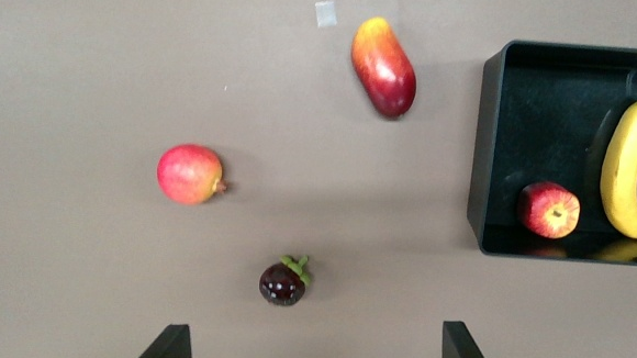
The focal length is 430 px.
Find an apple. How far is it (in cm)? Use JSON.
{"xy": [548, 210], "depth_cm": 51.3}
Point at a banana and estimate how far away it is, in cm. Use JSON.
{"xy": [634, 133], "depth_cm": 52.3}
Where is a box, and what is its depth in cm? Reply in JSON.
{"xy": [554, 101], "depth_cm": 55.2}
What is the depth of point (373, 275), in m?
0.600
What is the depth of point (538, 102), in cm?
55.3
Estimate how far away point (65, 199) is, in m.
0.596
